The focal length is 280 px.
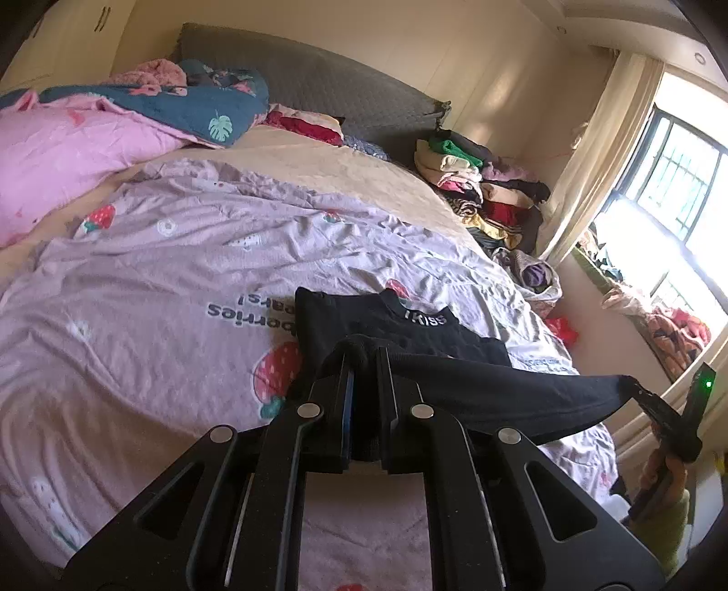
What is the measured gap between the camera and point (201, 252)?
35.0cm

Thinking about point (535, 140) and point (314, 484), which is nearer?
point (314, 484)

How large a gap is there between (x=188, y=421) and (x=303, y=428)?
0.208m

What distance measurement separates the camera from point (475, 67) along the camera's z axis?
5.518 ft

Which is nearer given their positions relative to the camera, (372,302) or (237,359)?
(237,359)

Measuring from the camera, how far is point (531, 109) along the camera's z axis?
6.288 feet

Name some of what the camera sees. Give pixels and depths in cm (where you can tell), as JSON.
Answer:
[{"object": "quilt", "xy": [191, 273], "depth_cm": 31.9}, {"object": "black garment", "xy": [410, 332], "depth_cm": 41.4}, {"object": "teal floral blanket", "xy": [200, 105], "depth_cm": 62.5}, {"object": "pink duvet", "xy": [59, 150]}, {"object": "grey padded headboard", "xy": [319, 82], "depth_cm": 150.3}]

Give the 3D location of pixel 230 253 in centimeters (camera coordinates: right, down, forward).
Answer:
(-19.8, -5.4, 38.1)

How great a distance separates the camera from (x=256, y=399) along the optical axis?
0.818 ft

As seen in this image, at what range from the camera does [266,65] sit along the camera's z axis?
52.80 inches

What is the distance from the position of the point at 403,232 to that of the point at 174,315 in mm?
608

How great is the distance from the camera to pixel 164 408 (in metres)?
0.192

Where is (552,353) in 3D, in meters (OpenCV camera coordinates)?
(0.493, 0.166, 0.600)

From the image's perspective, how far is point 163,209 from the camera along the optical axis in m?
0.379

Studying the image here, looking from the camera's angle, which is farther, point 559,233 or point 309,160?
point 559,233

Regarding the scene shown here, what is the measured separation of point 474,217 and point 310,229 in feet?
4.711

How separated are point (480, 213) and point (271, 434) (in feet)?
6.278

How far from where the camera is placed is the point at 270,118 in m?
1.310
